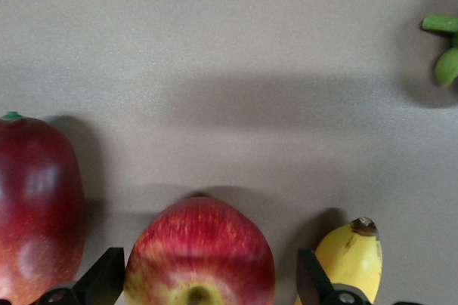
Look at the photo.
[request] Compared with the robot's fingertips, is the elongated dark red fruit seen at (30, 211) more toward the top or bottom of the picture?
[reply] top
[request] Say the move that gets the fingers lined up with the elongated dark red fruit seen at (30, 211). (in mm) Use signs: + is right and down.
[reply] [-81, -38]
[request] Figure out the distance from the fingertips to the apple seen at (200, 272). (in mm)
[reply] 41
